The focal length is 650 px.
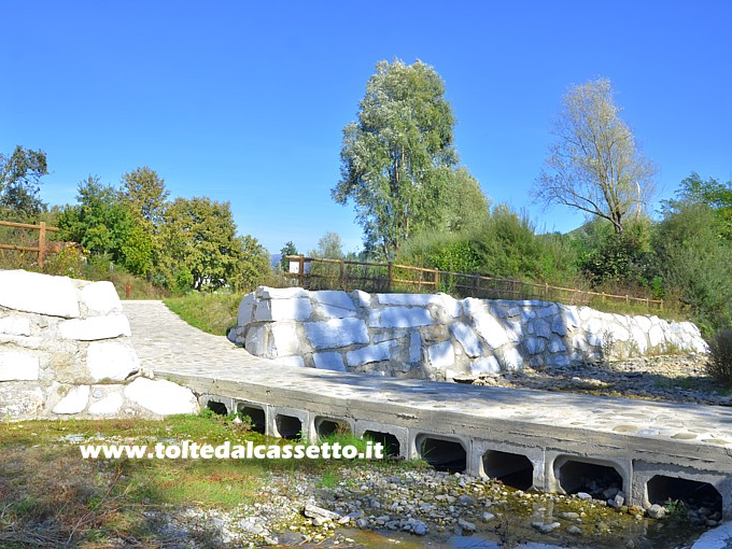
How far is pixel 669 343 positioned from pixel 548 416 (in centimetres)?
1873

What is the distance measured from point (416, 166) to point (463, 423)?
28.3 metres

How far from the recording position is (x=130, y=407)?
6.96m

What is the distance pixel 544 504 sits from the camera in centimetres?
467

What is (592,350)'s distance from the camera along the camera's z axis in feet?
60.7

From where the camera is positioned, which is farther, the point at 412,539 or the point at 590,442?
the point at 590,442

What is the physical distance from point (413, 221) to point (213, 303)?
19963 millimetres

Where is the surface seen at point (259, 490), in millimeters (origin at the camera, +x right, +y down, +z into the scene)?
(-771, 1569, 4695)

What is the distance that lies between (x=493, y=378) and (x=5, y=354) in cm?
916

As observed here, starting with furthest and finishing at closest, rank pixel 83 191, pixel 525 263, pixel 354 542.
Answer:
pixel 83 191
pixel 525 263
pixel 354 542

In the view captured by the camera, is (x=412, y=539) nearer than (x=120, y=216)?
Yes

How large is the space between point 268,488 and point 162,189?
37545 millimetres

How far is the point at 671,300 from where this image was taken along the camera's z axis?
24.3 meters

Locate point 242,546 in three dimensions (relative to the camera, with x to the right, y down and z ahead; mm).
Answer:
(-703, 1549, 3679)

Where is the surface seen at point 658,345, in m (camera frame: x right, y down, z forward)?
(9.52, 2.30, 21.34)

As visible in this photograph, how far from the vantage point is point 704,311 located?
24436 millimetres

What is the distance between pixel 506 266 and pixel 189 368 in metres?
14.3

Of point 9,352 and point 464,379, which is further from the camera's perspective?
point 464,379

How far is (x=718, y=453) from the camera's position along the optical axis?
13.5 ft

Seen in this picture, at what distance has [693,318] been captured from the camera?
24.2 metres

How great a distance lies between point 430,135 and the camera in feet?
110

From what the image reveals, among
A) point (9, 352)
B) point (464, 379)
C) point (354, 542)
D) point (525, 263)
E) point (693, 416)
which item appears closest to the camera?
point (354, 542)

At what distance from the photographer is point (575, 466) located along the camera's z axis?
5123 mm
